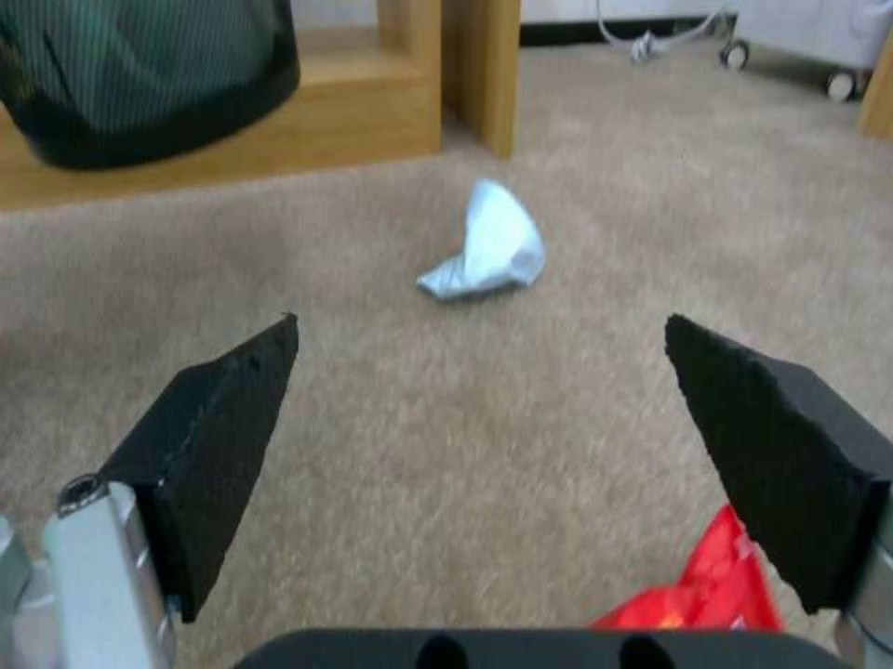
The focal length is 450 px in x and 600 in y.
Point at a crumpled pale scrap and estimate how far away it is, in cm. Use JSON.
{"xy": [488, 245], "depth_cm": 41.0}
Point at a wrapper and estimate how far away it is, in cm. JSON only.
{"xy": [716, 586], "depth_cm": 20.0}
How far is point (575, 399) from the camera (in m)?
0.35
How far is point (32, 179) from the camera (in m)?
0.55
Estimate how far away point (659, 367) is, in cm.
37.1
